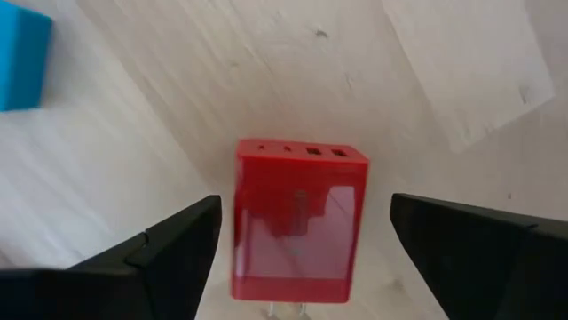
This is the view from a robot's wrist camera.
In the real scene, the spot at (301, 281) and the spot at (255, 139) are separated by 5.6 centimetres, point to point.
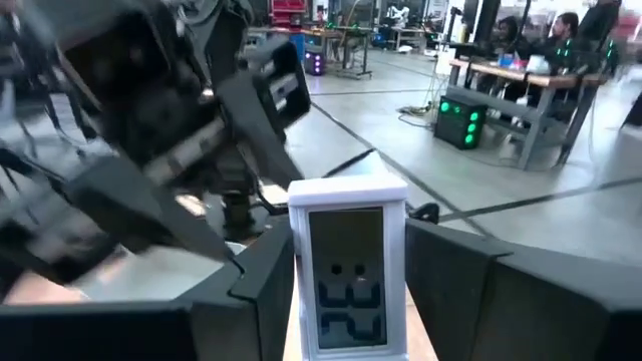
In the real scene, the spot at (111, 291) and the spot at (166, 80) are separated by 41.0 centimetres, point to point.
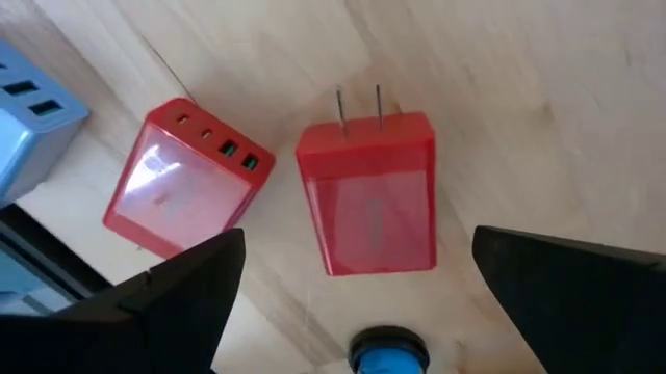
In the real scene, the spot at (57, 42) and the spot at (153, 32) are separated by 3.9 centimetres, point to point.
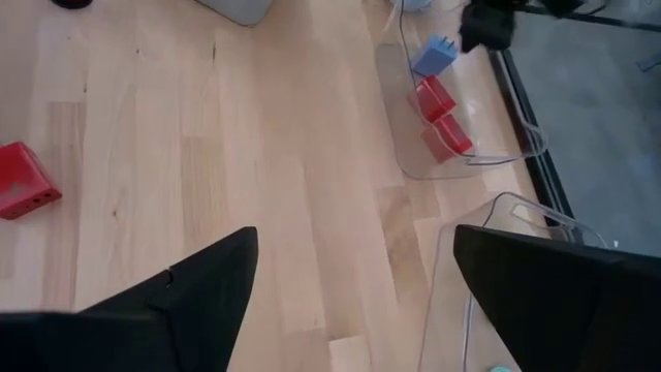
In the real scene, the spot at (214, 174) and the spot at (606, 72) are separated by 290.4 centimetres, point to point.
